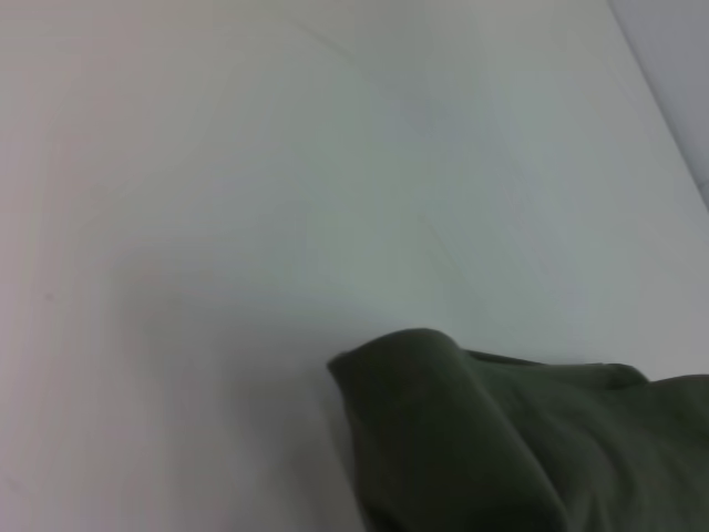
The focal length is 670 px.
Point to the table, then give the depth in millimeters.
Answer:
(277, 167), 262 millimeters

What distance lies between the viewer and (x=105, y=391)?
0.169m

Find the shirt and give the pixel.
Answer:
[443, 389]

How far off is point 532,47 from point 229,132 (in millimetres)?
443

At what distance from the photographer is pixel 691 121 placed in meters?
0.890

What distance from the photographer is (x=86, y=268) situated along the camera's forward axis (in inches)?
7.15

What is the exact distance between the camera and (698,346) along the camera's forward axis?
21.30 inches

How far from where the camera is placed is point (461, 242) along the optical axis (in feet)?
1.116

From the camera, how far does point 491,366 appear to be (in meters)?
0.299

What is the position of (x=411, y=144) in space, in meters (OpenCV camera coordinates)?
(0.034, -0.066, 0.353)

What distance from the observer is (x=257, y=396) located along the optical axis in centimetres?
20.1

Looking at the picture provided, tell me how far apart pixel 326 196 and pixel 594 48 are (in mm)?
654

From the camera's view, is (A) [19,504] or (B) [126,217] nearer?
(A) [19,504]

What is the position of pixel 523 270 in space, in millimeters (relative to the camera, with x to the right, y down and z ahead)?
(98, 0, 376)

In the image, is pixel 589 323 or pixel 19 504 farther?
pixel 589 323

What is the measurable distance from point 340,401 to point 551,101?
432 millimetres

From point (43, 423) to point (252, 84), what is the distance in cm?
16.7

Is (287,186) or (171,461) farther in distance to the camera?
(287,186)

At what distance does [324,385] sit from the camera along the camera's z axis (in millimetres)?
223
